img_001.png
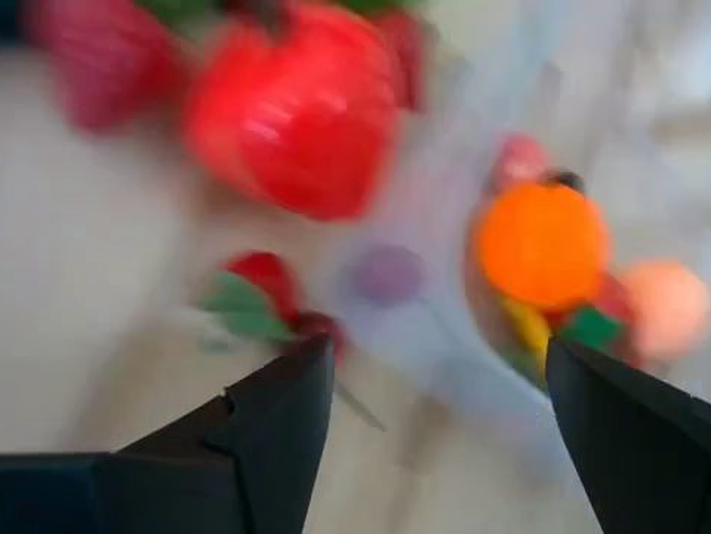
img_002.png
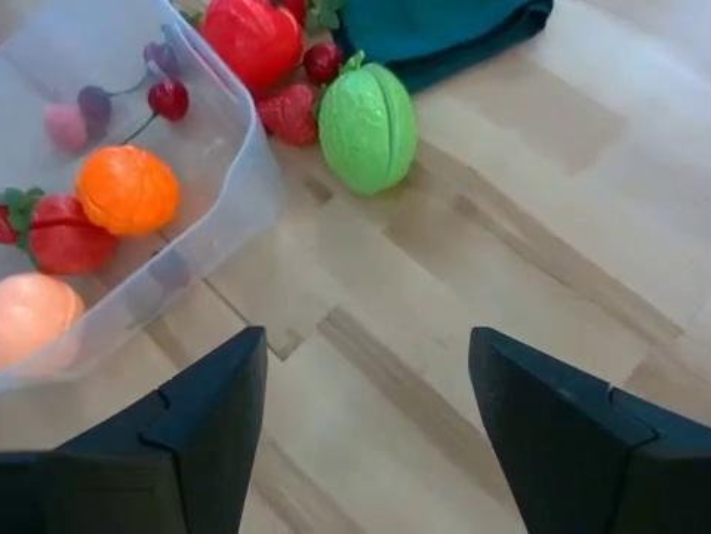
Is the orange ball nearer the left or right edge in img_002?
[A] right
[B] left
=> [B]
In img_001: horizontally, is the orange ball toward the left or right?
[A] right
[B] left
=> [A]
